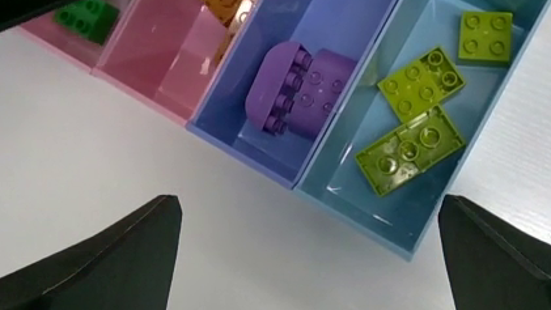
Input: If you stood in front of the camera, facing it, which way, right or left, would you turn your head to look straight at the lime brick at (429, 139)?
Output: Left
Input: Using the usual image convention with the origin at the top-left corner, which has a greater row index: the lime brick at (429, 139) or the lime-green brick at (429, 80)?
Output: The lime brick
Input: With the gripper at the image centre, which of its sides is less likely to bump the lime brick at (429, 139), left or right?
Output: Left
